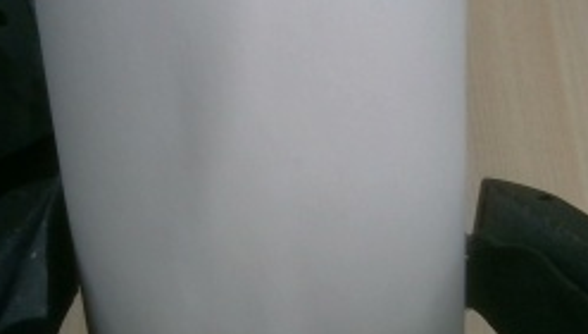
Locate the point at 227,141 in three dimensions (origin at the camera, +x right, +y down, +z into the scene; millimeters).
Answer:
(-7, -3, 52)

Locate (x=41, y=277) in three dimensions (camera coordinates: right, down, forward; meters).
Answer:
(-0.036, 0.016, 0.071)

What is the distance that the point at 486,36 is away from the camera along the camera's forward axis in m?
0.22

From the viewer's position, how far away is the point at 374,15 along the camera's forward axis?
54mm

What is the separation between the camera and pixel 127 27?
51 millimetres

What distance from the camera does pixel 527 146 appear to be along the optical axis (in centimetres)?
21.2

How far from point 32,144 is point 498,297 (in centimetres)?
22.0

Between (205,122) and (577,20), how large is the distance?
9.18 inches

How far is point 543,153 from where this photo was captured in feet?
0.70

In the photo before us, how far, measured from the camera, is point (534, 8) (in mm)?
233

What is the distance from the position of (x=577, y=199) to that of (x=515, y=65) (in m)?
0.06

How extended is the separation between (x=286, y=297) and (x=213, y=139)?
0.02 metres

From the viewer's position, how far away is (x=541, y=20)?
0.23m

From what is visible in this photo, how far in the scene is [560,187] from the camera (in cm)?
21.1

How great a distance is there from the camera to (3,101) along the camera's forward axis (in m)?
0.24

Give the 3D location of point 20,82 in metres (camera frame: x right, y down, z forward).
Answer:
(-0.138, -0.043, 0.245)
